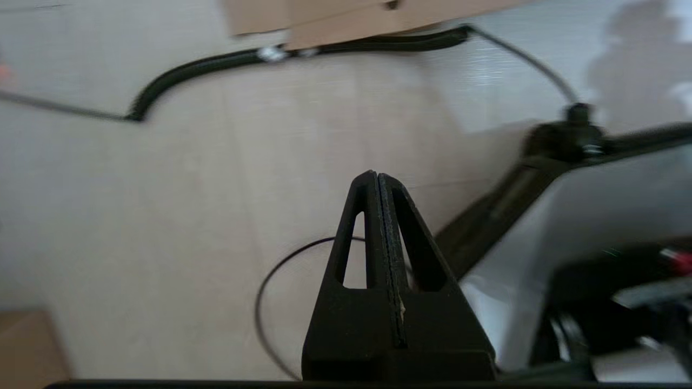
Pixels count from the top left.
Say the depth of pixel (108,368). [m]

0.736

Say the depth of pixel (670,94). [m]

0.579

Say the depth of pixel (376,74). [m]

0.561

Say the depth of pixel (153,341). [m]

0.719

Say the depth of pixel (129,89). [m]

0.565

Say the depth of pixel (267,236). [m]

0.653

